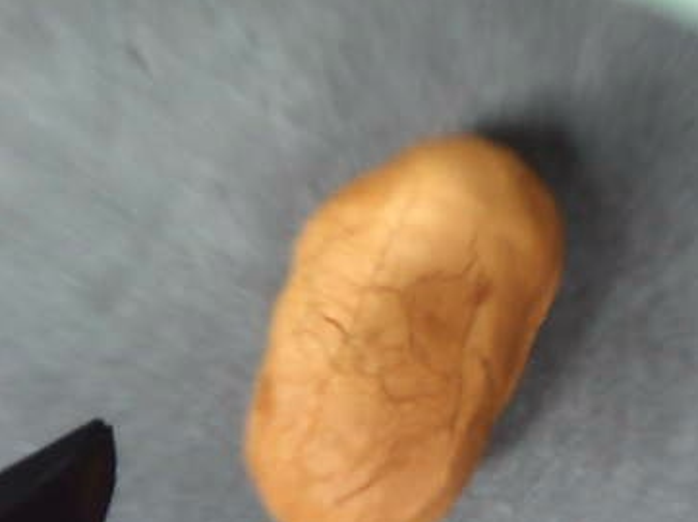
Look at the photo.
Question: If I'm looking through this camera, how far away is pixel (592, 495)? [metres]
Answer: 0.199 m

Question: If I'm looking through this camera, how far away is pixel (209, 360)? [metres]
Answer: 0.228 m

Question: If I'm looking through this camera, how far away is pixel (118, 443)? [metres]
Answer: 0.237 m

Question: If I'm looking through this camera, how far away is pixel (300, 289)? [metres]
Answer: 0.176 m

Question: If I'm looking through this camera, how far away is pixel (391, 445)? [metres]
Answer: 0.165 m

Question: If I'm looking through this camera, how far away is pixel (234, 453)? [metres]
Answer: 0.226 m

